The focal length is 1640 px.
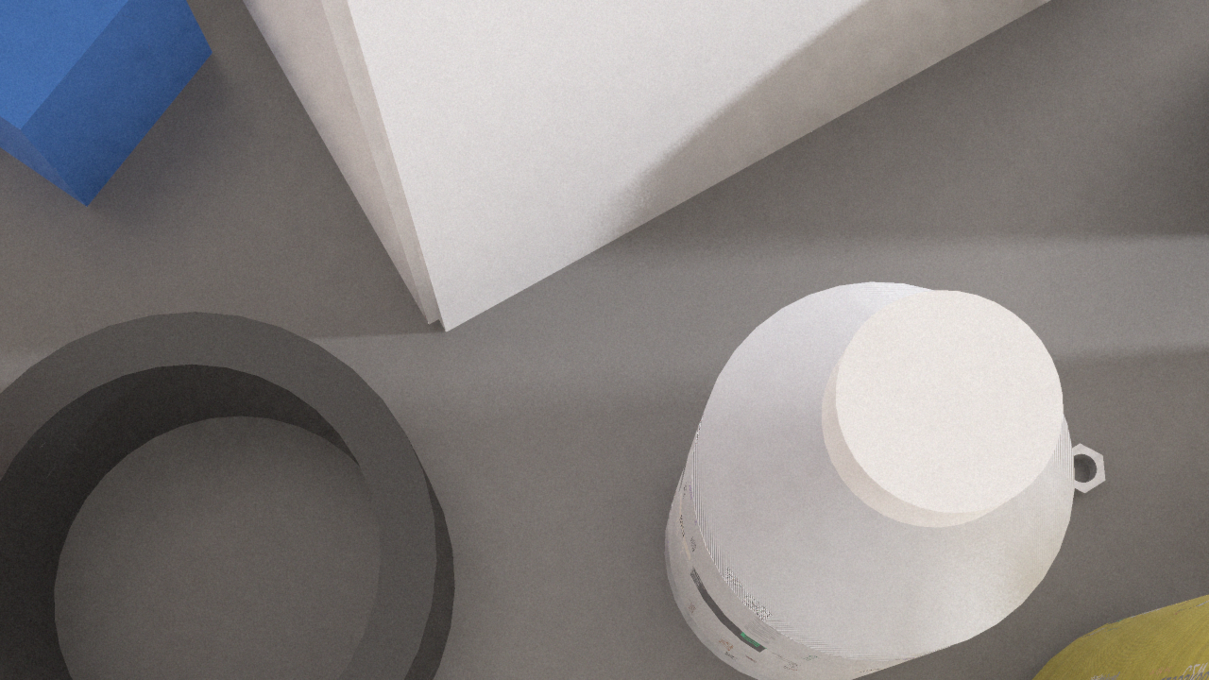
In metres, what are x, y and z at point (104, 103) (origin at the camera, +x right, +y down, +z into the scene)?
(-0.109, -0.051, 0.357)

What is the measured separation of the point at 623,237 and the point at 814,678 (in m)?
0.113

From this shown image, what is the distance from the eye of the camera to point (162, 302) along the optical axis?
0.372 meters

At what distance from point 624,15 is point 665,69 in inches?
1.30

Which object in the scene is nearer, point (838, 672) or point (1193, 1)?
point (838, 672)

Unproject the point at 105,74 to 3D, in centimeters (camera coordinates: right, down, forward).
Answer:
(-10.6, -5.7, 35.0)

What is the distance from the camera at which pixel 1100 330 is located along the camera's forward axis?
374 mm

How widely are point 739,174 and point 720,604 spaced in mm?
125

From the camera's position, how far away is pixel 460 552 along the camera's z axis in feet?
1.178

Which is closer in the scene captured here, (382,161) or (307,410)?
(382,161)

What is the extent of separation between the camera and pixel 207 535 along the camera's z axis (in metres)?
0.359

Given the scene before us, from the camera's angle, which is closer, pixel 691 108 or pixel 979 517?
pixel 979 517

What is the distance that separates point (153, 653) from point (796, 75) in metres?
0.184

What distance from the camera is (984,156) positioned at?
384mm

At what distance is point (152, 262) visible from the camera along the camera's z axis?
0.375m

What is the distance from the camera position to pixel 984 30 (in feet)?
1.272

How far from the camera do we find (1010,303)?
375mm
